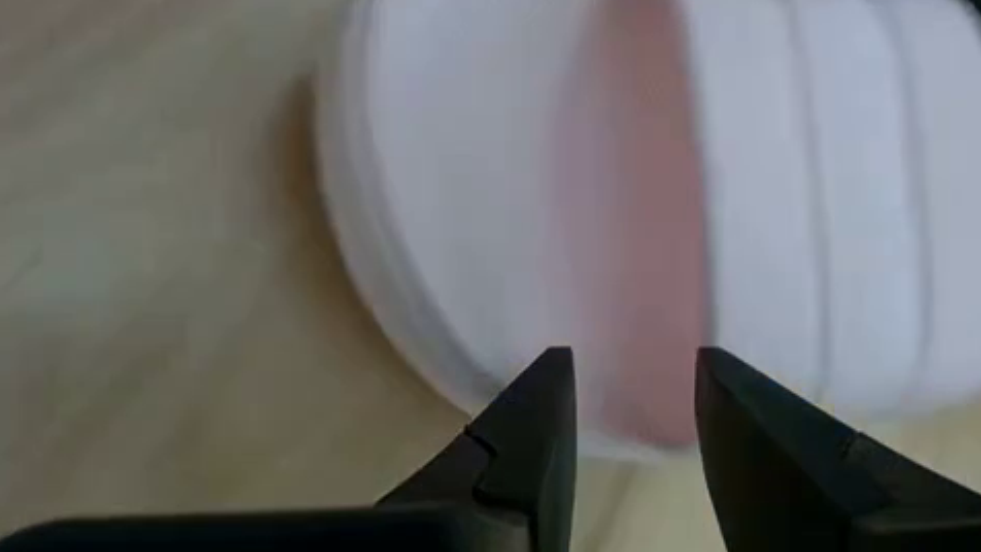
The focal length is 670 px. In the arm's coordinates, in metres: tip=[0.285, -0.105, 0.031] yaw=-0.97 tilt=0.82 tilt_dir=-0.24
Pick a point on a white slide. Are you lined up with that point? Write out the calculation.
White slide: pixel (687, 155)
Going straight down, the gripper lands at: (637, 370)
Gap right in the picture ≈ -0.002 m
Gap up in the picture ≈ 0.033 m
Picture right, in the arm's axes = (cos(yaw), sin(yaw)) = (cos(-0.97), sin(-0.97)) = (0.565, -0.825)
Picture up, in the arm's axes = (-sin(yaw), cos(yaw)) = (0.825, 0.565)
Move = gap right × picture right + gap up × picture up = -0.002 × (0.565, -0.825) + 0.033 × (0.825, 0.565) = (0.026, 0.020) m
New position = tip + move = (0.285, -0.105) + (0.026, 0.020) = (0.311, -0.085) m
Length of the move = √(0.026² + 0.020²) = 0.033 m
Lined up (within 0.02 m)? 0.033 ≥ 0.02, so no
